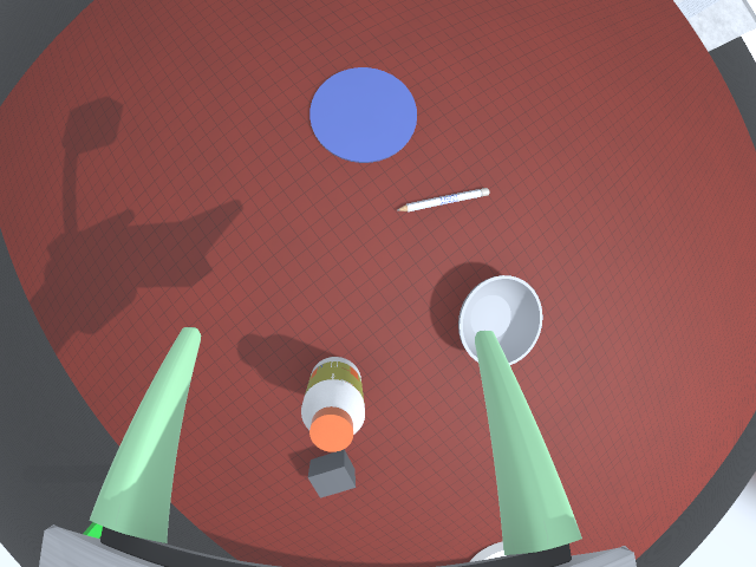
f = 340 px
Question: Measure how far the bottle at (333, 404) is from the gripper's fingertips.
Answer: 0.131 m

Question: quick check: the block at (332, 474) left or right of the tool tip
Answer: left

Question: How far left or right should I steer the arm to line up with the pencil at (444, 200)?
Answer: 0.084 m right

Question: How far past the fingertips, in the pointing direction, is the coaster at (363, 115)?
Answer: 0.255 m

